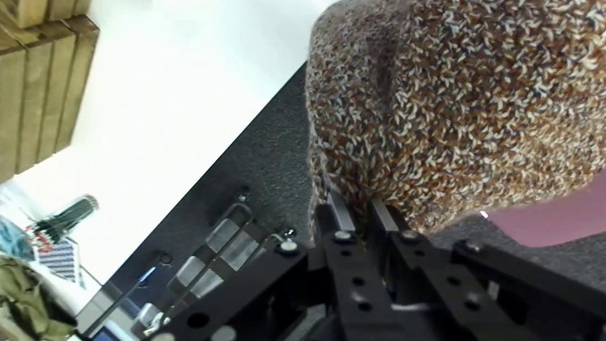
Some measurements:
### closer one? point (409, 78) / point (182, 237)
point (409, 78)

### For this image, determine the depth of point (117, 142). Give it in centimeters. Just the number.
90.9

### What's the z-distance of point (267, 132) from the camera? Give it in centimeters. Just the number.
163.1

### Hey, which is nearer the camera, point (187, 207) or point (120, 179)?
point (120, 179)

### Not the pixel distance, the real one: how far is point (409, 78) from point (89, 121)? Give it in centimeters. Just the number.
95.5

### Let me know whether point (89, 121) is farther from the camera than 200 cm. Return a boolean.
False

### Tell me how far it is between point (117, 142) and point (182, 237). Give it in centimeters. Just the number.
153.2

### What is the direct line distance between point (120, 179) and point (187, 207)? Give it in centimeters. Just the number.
117.0

